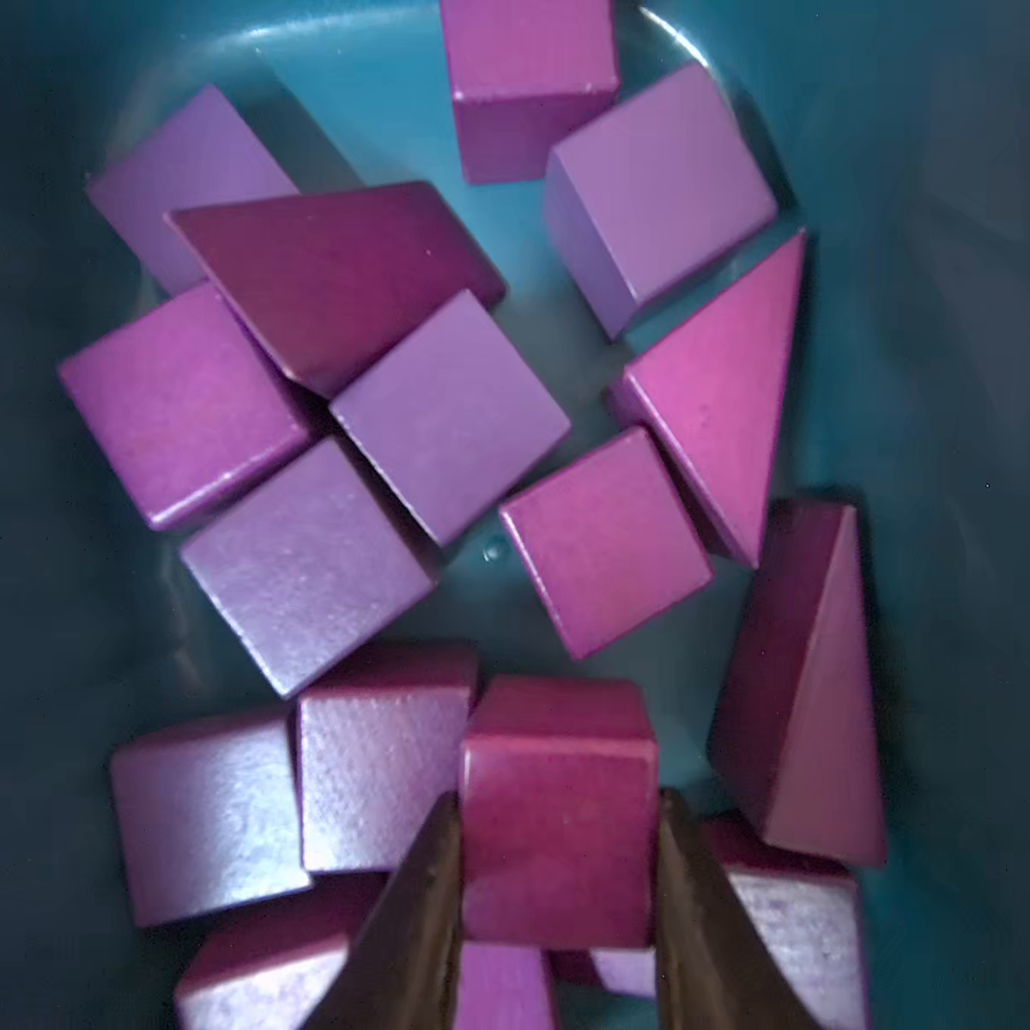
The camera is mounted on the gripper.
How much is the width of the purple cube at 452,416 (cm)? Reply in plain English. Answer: The estimated width of the purple cube at 452,416 is 3cm.
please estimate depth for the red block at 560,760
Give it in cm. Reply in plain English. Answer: In this image, the depth of the red block at 560,760 is roughly 8cm.
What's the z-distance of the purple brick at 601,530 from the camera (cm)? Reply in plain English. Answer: From where the picture was taken, the purple brick at 601,530 is about 10cm away.
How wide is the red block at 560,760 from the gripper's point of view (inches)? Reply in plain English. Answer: For the red block at 560,760, the width is 1in.
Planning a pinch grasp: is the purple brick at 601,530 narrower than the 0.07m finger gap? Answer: yes
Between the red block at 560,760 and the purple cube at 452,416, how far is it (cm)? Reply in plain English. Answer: The direct distance between the purple cube at 452,416 and the red block at 560,760 works out to 5cm.
